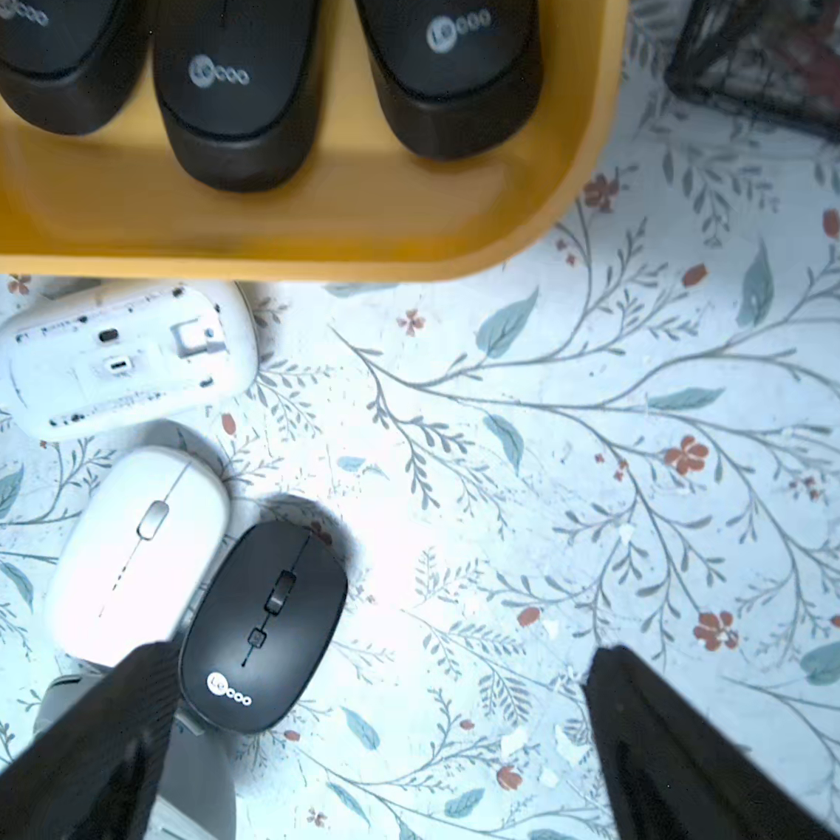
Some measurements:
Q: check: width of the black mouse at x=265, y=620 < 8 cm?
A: Yes.
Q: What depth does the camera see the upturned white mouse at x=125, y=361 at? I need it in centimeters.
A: 20.1 cm.
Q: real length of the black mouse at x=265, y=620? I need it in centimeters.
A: 9.4 cm.
